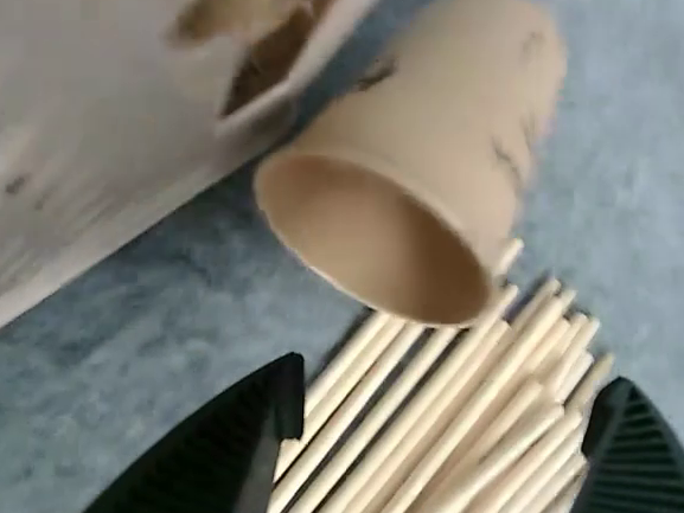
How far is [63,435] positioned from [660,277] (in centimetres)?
24.8

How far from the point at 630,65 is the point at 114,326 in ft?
0.797

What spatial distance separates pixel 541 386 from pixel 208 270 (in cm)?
13.8

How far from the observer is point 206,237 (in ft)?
0.568

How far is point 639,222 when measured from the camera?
0.242 m

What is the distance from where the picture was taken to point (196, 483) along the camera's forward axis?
0.087 m

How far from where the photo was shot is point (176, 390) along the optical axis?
167 mm

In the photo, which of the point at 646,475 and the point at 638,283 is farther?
the point at 638,283

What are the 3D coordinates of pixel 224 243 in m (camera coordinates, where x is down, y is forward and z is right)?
(-0.004, 0.175, -0.038)

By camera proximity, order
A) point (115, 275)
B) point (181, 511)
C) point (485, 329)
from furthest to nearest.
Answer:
point (485, 329)
point (115, 275)
point (181, 511)

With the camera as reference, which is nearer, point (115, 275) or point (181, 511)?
point (181, 511)

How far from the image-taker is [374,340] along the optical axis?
191mm

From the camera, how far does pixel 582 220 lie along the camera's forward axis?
0.230 metres

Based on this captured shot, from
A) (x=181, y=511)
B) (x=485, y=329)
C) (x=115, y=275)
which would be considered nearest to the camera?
(x=181, y=511)

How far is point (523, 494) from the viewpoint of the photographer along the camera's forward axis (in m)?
0.211

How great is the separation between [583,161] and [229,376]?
0.173m

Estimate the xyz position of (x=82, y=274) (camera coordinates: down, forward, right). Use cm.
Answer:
(0.5, 15.9, -7.7)

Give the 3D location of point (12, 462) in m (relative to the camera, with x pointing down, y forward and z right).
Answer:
(0.058, 0.149, -0.093)

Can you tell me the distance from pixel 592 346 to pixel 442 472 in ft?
0.283

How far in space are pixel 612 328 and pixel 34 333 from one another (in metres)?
0.221

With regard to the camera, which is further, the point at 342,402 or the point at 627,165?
the point at 627,165

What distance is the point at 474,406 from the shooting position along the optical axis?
0.205 meters

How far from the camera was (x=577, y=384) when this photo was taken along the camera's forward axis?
22.2cm
